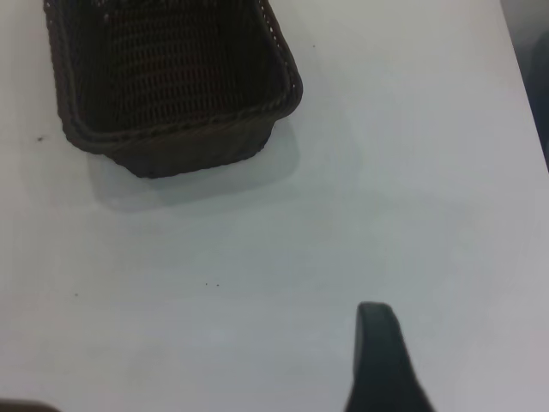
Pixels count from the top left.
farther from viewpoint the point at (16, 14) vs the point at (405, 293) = The point at (16, 14)
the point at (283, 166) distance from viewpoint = 0.524 meters
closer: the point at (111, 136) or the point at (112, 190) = The point at (111, 136)
